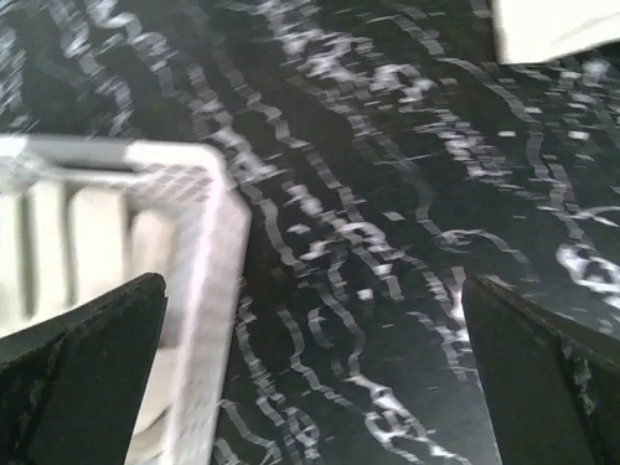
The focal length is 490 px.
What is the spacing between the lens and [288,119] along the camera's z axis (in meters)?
0.385

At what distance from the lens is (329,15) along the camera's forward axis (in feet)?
1.329

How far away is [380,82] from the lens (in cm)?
37.9

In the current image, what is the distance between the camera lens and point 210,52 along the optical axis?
41.7 cm

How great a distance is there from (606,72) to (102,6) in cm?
43.8

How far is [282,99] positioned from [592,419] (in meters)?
0.347

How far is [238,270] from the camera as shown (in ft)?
1.143

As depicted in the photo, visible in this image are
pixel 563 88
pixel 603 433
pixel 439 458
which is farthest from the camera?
pixel 563 88

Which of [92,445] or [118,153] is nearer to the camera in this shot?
[92,445]

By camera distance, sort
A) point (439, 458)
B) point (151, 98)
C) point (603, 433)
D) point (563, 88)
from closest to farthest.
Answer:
point (603, 433) < point (439, 458) < point (563, 88) < point (151, 98)

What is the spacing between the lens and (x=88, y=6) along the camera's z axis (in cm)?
45.8

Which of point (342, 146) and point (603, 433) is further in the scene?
point (342, 146)

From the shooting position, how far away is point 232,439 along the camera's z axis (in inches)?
12.88

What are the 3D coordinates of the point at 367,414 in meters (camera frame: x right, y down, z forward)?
(0.037, 0.118, 0.316)

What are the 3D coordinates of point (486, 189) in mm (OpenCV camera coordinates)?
(125, -31, 341)

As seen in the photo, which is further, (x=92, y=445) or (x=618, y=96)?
(x=618, y=96)

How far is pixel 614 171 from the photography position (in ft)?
1.078

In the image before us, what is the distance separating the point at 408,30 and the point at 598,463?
0.370 m

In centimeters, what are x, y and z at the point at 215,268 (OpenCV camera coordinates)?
(-5.7, 2.1, 29.3)

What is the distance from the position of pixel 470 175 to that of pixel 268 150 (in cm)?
15.3

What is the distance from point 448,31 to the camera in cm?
38.1

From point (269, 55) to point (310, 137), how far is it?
8.7 centimetres

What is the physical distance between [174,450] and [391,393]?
0.455 feet
